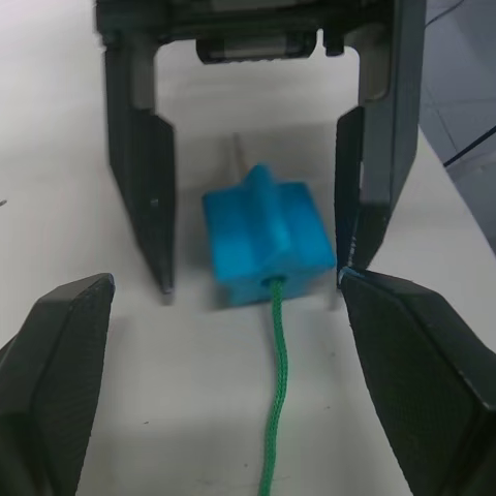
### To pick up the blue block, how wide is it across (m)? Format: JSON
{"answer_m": 0.031}

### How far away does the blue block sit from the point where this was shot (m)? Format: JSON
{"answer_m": 0.104}

